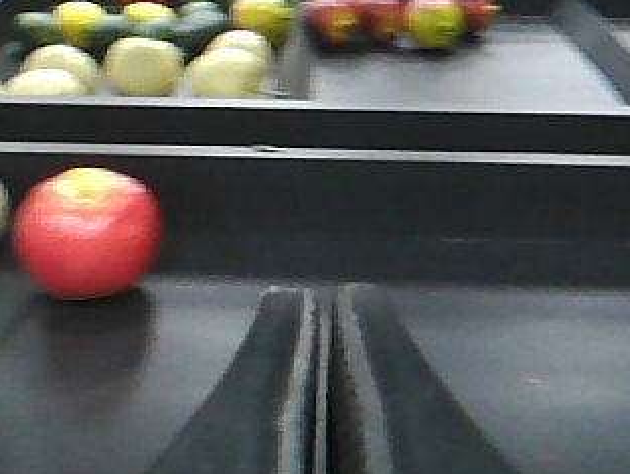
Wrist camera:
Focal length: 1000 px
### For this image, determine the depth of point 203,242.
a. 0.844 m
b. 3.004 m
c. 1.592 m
a. 0.844 m

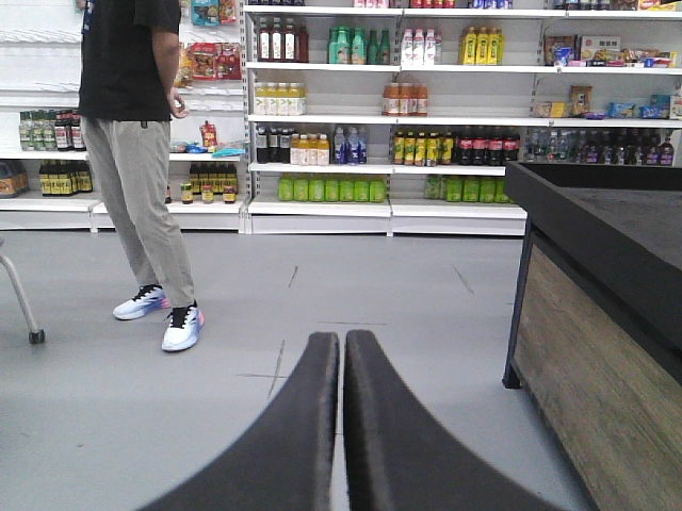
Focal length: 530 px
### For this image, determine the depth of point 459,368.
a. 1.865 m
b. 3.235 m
a. 1.865 m

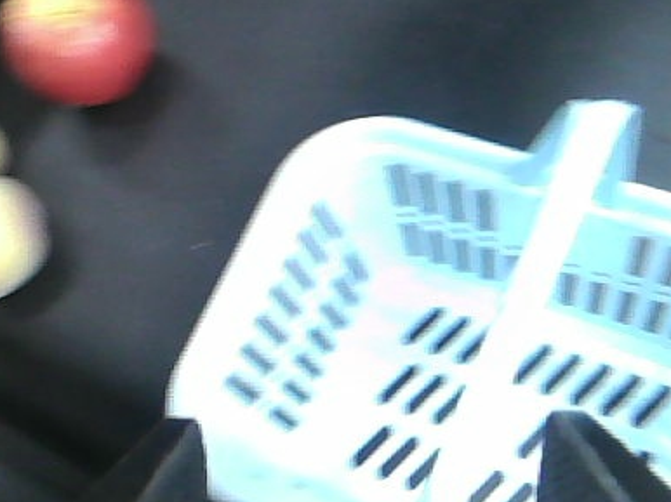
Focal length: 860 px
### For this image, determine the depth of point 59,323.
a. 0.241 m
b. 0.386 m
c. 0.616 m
c. 0.616 m

